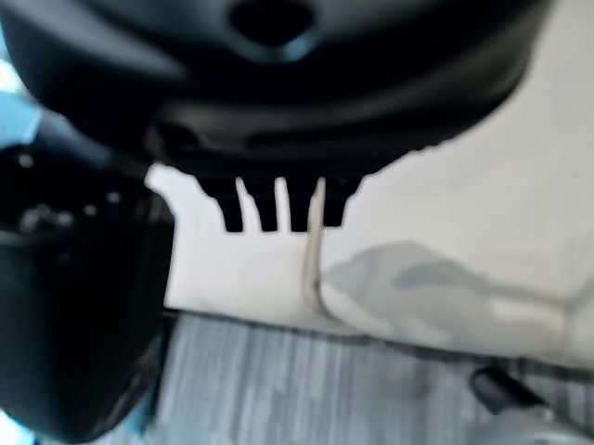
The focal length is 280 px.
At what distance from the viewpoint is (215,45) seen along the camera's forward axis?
0.145ft

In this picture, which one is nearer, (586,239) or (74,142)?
(74,142)

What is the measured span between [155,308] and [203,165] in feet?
0.194

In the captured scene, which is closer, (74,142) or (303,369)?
(74,142)

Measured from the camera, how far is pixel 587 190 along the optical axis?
0.778 feet

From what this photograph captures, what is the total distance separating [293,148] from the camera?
2.48 inches

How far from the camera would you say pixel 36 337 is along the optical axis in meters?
0.072

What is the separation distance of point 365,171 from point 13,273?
0.291ft

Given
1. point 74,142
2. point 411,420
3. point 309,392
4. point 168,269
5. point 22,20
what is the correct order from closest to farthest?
1. point 22,20
2. point 74,142
3. point 168,269
4. point 411,420
5. point 309,392

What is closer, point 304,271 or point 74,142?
point 74,142

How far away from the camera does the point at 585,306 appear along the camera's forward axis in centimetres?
21.9

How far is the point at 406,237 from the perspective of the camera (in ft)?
1.077

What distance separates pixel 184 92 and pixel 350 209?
36.0cm

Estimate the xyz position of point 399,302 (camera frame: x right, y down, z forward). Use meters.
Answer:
(0.116, 0.080, 0.315)

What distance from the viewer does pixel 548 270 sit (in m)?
0.239

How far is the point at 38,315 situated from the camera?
0.226ft

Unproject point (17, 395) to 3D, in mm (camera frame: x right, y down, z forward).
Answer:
(-83, 49, 81)

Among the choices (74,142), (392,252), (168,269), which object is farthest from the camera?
(392,252)

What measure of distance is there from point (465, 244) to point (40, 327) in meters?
0.322

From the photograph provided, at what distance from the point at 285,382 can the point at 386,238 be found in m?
0.700

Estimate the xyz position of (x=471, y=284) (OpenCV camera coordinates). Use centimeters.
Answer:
(17.1, 5.1, 27.3)

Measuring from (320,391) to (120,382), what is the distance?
824 millimetres

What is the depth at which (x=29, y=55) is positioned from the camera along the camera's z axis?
47 mm
